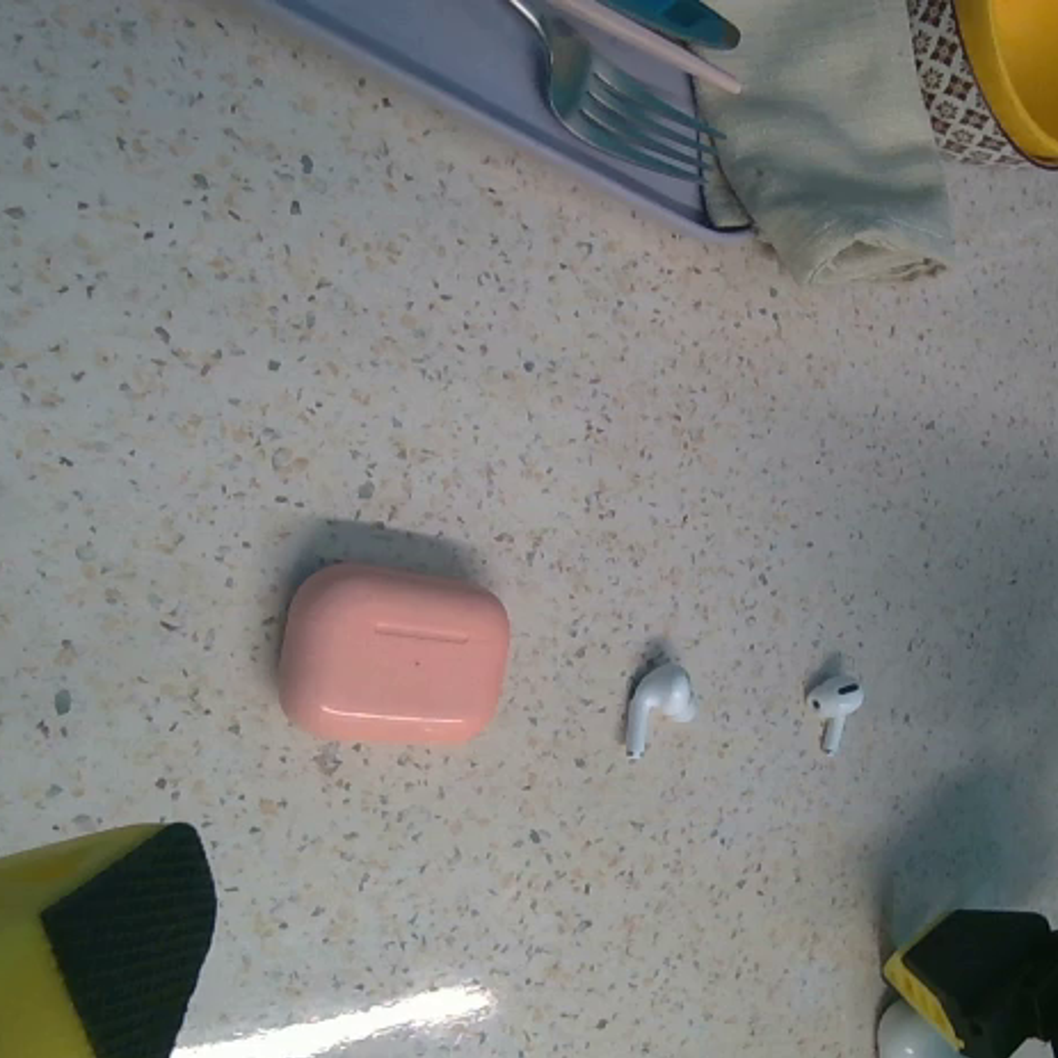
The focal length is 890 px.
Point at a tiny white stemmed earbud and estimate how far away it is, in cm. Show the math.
Position in the image: (663, 691)
Opposite edges: (628, 727), (689, 682)
Apparent size = √((689 − 628)² + (727 − 682)²) = 76 px
True size ≈ 2.4 cm
Depth = focal length × true size ÷ apparent size = 890 × 2.4 ÷ 76 = 28.1 cm
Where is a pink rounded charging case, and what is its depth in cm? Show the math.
Position in the image: (394, 656)
Opposite edges: (285, 644), (502, 671)
Apparent size = √((502 − 285)² + (671 − 644)²) = 219 px
True size ≈ 5.7 cm
Depth = focal length × true size ÷ apparent size = 890 × 5.7 ÷ 219 = 23.2 cm
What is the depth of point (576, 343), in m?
0.276
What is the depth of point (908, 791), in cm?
39.2
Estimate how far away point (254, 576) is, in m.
0.221
